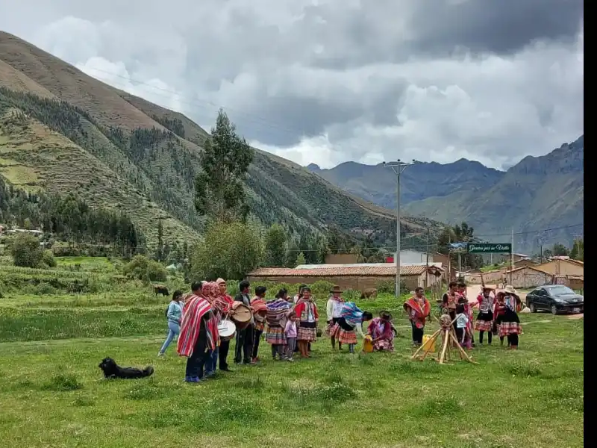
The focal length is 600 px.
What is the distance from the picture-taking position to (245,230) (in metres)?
53.0

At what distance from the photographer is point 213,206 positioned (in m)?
53.6

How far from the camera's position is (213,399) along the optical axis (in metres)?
9.25

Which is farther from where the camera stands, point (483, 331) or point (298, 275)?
point (298, 275)

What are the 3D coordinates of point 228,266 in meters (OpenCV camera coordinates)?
(-6.27, 3.79, 53.59)

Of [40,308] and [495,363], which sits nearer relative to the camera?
[495,363]

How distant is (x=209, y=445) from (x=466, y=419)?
360 centimetres

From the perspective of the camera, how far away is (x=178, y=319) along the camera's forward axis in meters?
15.5

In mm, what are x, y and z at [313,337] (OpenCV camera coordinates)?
(386, 2861, 15153)

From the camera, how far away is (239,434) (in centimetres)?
745

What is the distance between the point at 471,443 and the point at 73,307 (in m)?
31.3

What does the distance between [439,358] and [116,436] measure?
343 inches

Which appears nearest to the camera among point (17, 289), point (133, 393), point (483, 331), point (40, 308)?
point (133, 393)

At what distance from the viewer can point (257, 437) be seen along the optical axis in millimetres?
7350

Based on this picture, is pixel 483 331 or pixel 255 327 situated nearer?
pixel 255 327

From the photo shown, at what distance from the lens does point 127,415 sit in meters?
8.39

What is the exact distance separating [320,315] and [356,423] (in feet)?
68.6

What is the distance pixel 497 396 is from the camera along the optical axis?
9833 millimetres

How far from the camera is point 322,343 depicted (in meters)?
18.3

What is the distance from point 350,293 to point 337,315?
94.1 feet

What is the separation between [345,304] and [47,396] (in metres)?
8.36

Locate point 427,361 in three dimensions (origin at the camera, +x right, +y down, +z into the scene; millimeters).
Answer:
(3016, 3211, 14103)

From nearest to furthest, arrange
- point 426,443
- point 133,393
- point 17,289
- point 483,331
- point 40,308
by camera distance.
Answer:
point 426,443, point 133,393, point 483,331, point 40,308, point 17,289
